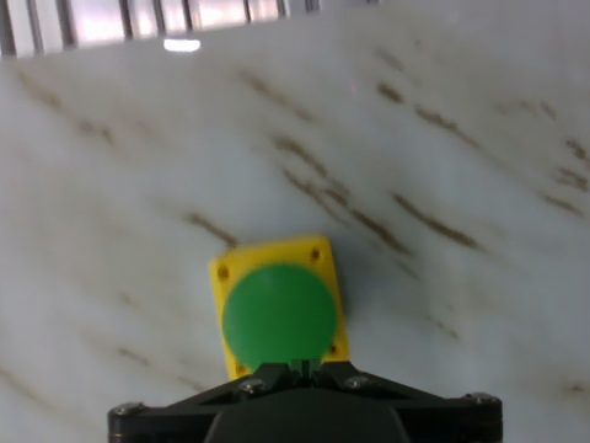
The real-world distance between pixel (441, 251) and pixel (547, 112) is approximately 4.6 inches.
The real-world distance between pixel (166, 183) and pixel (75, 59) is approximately 3.9 inches.
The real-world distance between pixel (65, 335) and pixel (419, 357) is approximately 9.4 inches.
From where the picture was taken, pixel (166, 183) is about 14.7 inches away.
